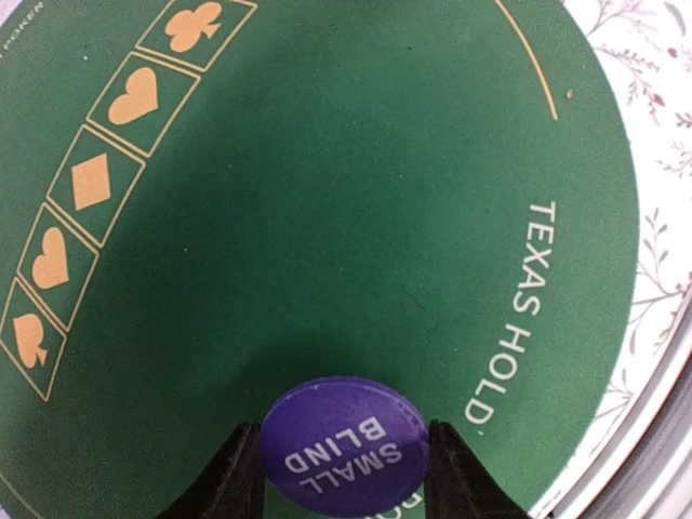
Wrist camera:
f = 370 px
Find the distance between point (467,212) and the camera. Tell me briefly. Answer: 0.125 m, roughly.
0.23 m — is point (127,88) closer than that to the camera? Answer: yep
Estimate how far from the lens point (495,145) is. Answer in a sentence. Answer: Its depth is about 0.127 m.
